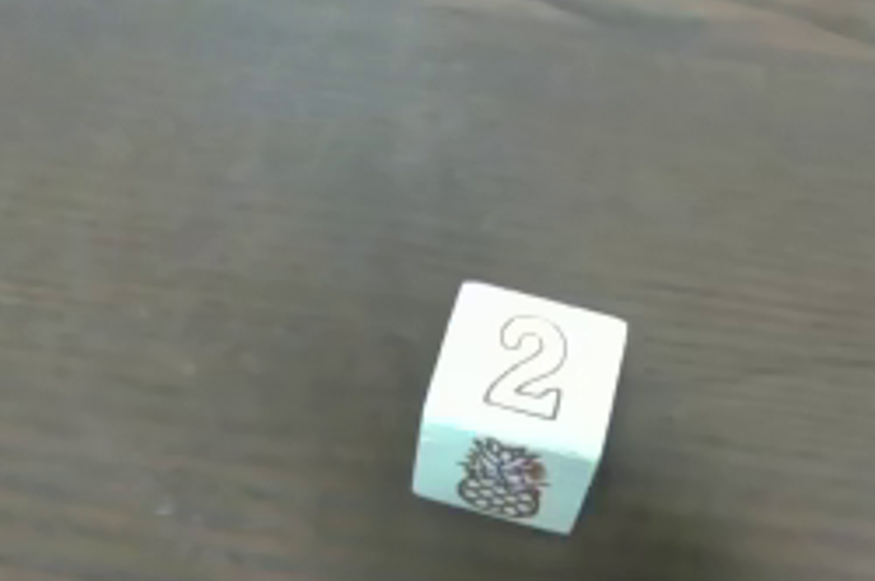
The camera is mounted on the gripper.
<question>How wide is the block at (519, 400) from the gripper's point of view, in cm? Number only.</question>
<answer>2.9</answer>
<question>What's the camera's distance to the block at (519, 400), in cm? Number only.</question>
<answer>18.6</answer>
